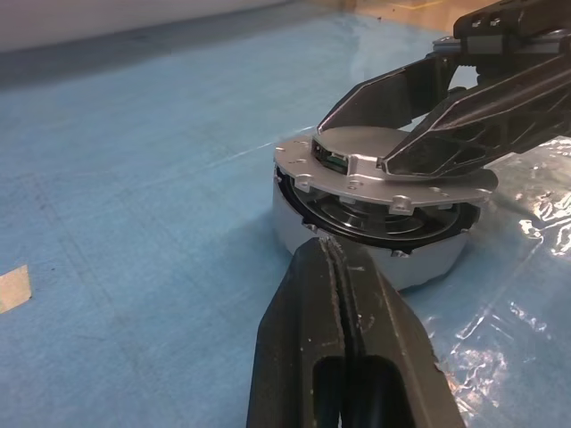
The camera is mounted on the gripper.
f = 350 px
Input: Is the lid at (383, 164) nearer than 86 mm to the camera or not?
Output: no
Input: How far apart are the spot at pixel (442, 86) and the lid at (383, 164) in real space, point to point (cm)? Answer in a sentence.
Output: A string stretched from the spot at pixel (442, 86) to the lid at (383, 164) would measure 8.8 cm.
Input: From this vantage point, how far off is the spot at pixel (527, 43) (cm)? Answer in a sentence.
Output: Seen from the camera, the spot at pixel (527, 43) lies at a depth of 13.4 cm.
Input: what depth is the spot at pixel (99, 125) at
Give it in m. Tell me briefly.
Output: The depth of the spot at pixel (99, 125) is 0.302 m.
